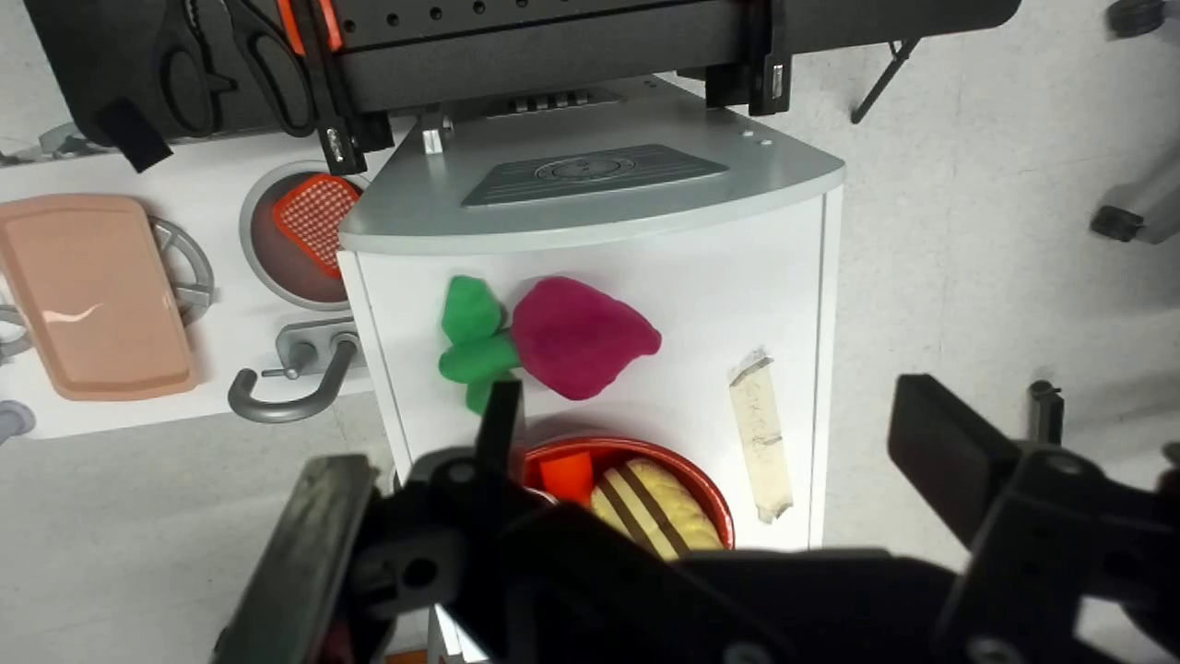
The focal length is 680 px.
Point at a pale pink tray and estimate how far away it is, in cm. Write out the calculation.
Position in the image: (79, 254)
Opposite edges: (57, 195), (125, 399)
Size in pixels = sqrt((125 - 57)^2 + (399 - 195)^2) = 215 px
Physical size ≈ 22.1 cm
Depth = focal length * physical size / size in pixels = 680 * 22.1 / 215 = 69.9 cm
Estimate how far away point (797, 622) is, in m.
0.083
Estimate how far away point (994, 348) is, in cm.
142.1
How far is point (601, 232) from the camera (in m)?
0.289
